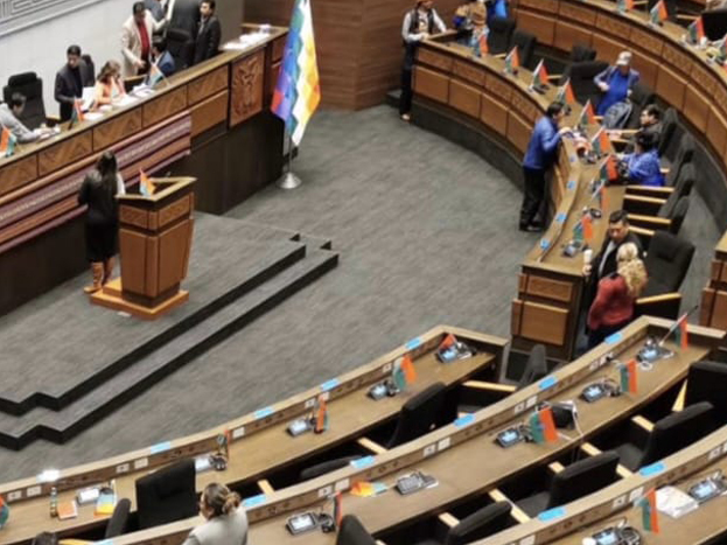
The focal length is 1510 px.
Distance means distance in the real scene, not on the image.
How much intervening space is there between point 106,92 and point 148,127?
0.37m

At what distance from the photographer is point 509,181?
1246 centimetres

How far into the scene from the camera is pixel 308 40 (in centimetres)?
1185

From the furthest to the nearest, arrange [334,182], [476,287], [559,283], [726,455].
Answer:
[334,182]
[476,287]
[559,283]
[726,455]

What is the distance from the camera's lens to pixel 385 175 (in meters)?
12.5

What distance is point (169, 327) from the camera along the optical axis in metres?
9.54

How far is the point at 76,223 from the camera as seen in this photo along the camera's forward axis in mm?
10204

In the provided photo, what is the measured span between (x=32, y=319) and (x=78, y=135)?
4.02ft

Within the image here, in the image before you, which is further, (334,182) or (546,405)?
(334,182)

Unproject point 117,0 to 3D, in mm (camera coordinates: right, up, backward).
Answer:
(-2049, 2269, -12765)

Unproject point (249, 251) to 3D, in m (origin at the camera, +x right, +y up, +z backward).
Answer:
(-0.79, 0.15, -10.58)

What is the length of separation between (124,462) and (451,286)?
3.89 meters

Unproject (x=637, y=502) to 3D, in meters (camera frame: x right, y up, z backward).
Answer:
(1.09, -0.92, -5.96)

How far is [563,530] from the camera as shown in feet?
19.1

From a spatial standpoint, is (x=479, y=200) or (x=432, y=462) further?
(x=479, y=200)

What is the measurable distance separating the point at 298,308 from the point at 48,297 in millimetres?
1631

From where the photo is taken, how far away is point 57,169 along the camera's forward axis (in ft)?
32.4

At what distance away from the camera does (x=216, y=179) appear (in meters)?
11.6

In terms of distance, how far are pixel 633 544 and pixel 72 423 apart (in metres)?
3.95

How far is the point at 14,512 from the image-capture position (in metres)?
6.72

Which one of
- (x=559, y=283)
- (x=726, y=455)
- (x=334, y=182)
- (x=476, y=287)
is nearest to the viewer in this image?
(x=726, y=455)

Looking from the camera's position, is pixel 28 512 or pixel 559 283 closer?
pixel 28 512

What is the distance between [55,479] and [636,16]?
8.24m
